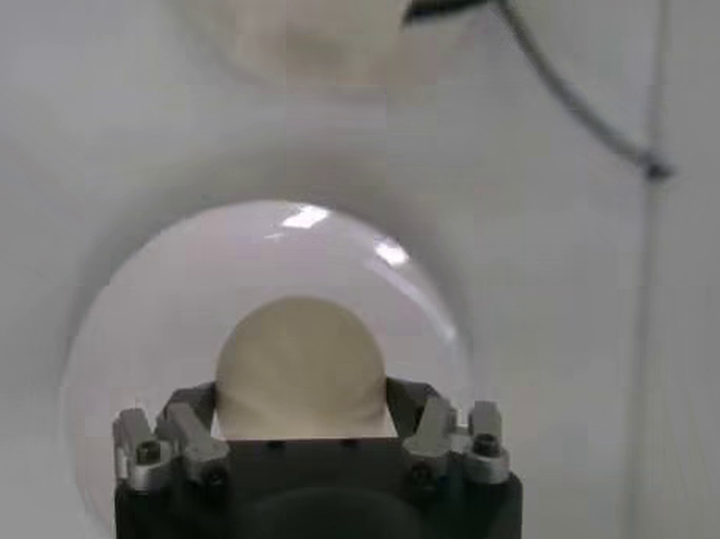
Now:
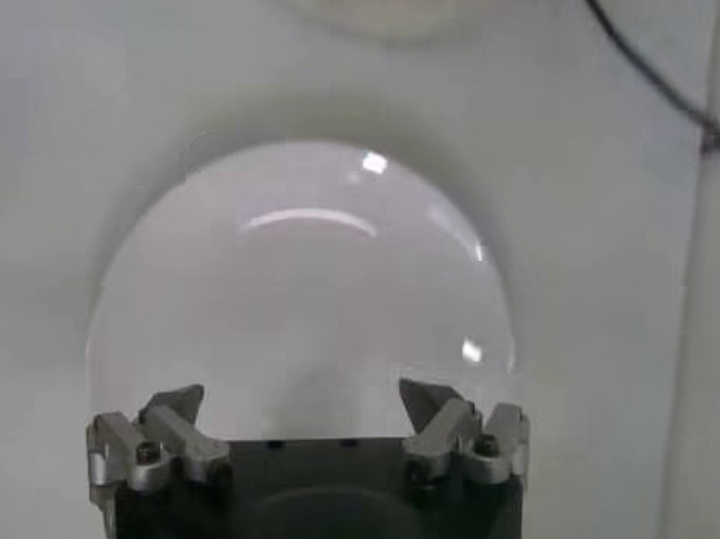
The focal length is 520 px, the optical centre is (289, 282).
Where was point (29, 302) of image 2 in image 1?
[13, 359]
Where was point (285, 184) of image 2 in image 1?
[246, 236]
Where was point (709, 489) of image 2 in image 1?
[669, 496]
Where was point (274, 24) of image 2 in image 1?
[229, 85]
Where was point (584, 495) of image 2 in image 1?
[549, 509]
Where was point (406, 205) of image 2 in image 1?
[361, 247]
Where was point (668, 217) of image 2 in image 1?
[616, 240]
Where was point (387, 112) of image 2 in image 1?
[341, 159]
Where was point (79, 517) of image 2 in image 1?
out of view
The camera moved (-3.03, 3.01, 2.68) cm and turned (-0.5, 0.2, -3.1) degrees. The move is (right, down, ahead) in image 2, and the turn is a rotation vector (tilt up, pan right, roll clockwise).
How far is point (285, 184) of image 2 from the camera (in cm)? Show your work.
In image 1: (246, 236)
Lens distortion: small
With the camera's turn undone = (246, 236) rotated by (0.5, -0.2, 3.1) degrees = (247, 229)
Parallax in y = 229 - 184 = 45 px
Pixels from centre = 229 - 282 = -53 px
Depth = (focal length * move down - pixels from centre * move ahead) / parallax = (520 * 3.01 - (-53) * 2.68) / 45 = (1565.2 - (-142.04)) / 45 = 1707.24 / 45 = 37.9 cm
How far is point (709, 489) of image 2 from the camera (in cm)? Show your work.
In image 1: (669, 496)
Lens distortion: small
With the camera's turn undone = (669, 496) rotated by (0.5, -0.2, 3.1) degrees = (653, 510)
Parallax in x = 653 - 709 = -56 px
Pixels from centre = 653 - 289 = 364 px
Depth = (focal length * move right - pixels from centre * move ahead) / parallax = (520 * (-3.03) - 364 * 2.68) / (-56) = (-1575.6 - 975.52) / (-56) = -2551.12 / (-56) = 45.6 cm
